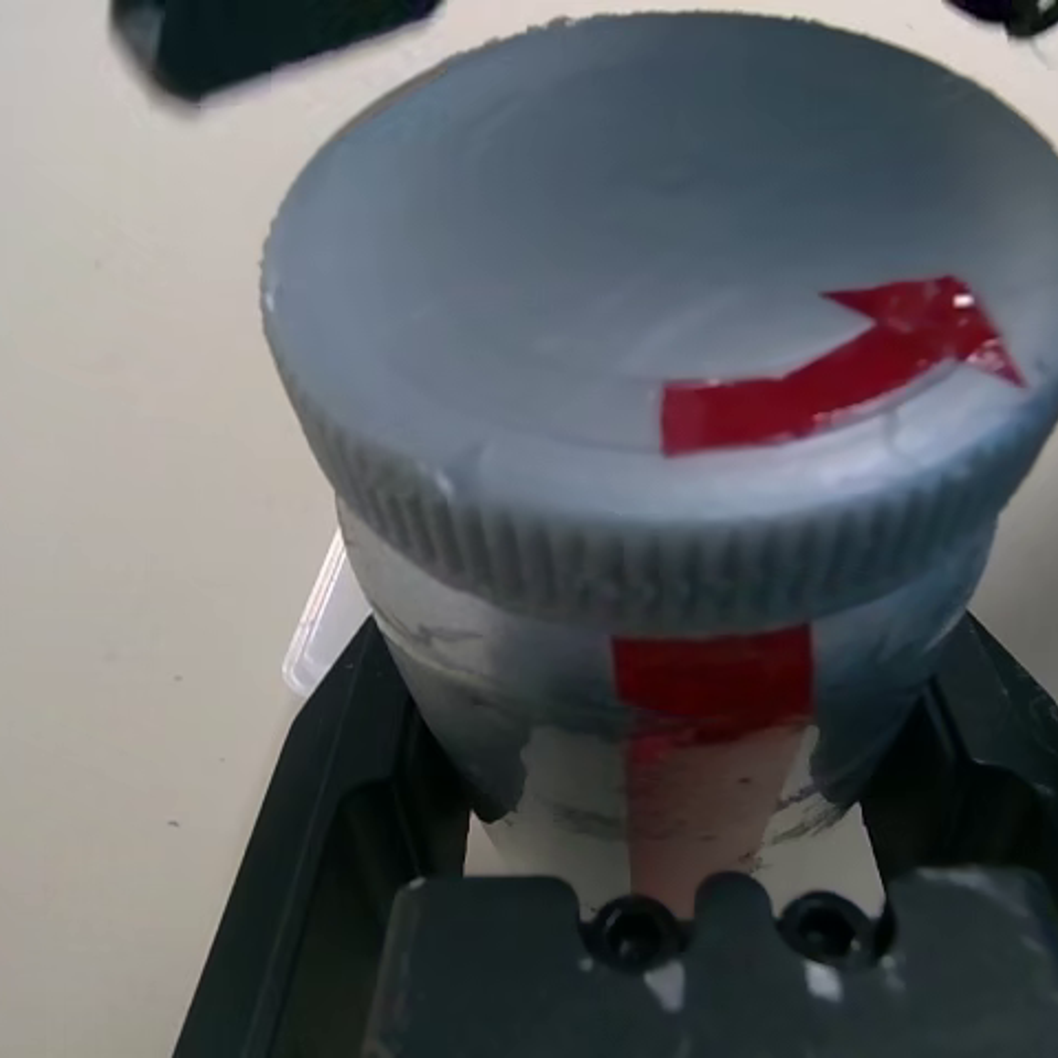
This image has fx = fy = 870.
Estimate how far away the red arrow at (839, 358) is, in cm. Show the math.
Actual span ≈ 2.1 cm
Edge pixels: (662, 402), (990, 322)
Span in the image = √((990 - 662)² + (402 - 322)²) = 338 px
Distance from the camera = focal length × actual span / span in the image = 870 × 2.1 / 338 = 5.4 cm
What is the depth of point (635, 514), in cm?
5.0
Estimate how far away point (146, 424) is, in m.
0.323
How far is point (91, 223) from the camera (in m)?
0.406
